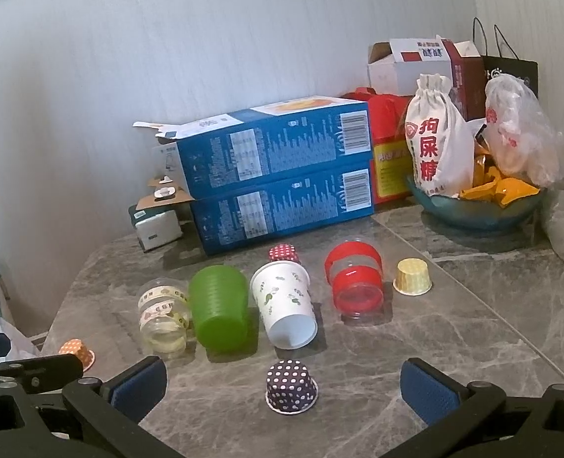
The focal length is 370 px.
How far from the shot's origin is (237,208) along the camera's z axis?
0.596m

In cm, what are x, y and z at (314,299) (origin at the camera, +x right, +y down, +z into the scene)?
(4.1, 8.7, 45.1)

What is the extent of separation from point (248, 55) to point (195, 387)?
67.8 cm

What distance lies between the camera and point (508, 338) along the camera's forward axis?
0.319 m

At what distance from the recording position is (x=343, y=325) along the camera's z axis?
39.8cm

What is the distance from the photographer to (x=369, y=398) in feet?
0.980

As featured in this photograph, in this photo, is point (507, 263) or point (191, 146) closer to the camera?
point (507, 263)

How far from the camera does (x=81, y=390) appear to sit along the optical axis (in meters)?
0.079

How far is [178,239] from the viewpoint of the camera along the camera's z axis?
70.9cm

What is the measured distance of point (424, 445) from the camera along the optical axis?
5.8cm

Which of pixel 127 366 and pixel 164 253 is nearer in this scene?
pixel 127 366

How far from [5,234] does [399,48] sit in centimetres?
100.9

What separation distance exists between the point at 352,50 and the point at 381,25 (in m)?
0.110

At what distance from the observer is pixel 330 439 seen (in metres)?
0.267

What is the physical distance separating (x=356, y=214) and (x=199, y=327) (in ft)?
1.231

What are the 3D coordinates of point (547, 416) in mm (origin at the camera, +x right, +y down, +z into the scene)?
(60, 40, 59)

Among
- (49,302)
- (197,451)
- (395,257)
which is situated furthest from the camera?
(49,302)

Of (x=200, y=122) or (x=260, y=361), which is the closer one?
(x=260, y=361)

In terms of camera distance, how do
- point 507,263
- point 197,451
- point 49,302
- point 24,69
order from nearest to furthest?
1. point 197,451
2. point 507,263
3. point 24,69
4. point 49,302

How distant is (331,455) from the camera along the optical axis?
252mm

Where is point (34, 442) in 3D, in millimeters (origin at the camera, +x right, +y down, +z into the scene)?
(-48, 39, 50)

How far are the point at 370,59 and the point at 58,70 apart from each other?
2.338 ft

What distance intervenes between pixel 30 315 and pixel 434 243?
38.03 inches
